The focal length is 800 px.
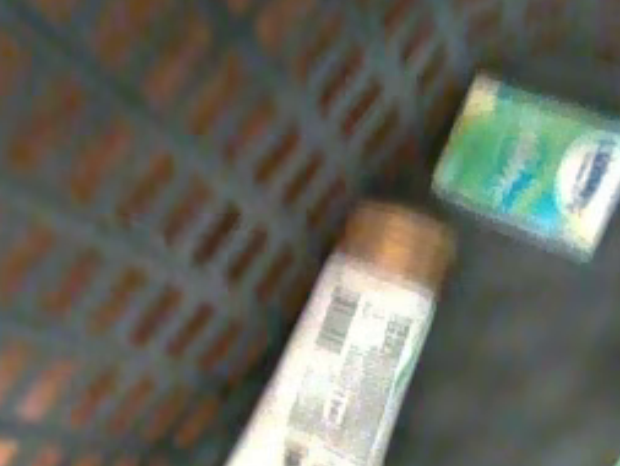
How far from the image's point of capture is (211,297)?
0.310 meters

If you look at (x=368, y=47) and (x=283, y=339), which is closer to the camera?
(x=368, y=47)

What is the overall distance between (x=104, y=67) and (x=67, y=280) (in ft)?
0.231

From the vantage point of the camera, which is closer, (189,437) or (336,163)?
(336,163)

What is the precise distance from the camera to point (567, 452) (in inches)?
12.30

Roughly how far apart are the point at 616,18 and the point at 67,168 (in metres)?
0.216

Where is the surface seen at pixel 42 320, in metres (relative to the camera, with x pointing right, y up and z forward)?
(-0.081, -0.027, 0.252)

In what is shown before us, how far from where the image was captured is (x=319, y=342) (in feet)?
1.059

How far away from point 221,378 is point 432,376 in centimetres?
9.1

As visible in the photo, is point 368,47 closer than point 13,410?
No

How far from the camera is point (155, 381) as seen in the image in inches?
12.32

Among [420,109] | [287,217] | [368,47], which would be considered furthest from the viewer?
[420,109]

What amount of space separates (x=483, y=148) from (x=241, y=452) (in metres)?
0.166

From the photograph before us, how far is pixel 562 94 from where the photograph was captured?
34.4 centimetres

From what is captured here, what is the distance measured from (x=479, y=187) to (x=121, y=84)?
172 mm

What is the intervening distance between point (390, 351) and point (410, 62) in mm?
117

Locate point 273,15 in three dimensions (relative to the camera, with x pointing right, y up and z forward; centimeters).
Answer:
(-1.1, 6.8, 25.4)

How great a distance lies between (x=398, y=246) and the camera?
1.038ft

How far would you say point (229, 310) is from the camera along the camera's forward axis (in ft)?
1.059

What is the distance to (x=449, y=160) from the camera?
34.8 centimetres

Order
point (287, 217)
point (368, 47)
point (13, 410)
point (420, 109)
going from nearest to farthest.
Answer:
point (13, 410) < point (368, 47) < point (287, 217) < point (420, 109)

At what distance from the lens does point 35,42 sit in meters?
0.197

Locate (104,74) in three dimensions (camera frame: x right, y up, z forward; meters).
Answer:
(-0.054, 0.041, 0.218)
